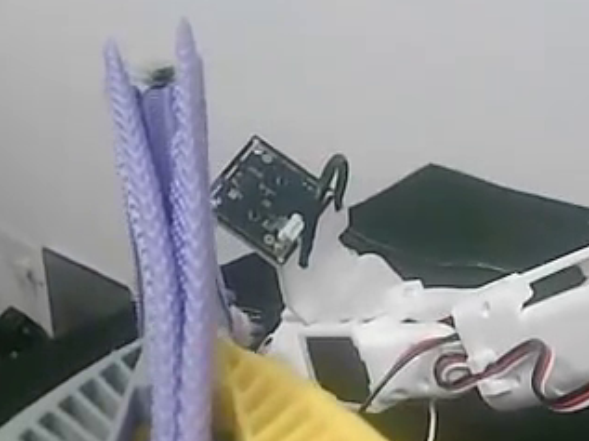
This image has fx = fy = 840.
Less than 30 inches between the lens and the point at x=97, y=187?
No.
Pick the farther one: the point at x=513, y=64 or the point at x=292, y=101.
The point at x=292, y=101.
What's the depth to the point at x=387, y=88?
35.8 inches.
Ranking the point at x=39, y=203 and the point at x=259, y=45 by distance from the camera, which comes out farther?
The point at x=39, y=203.
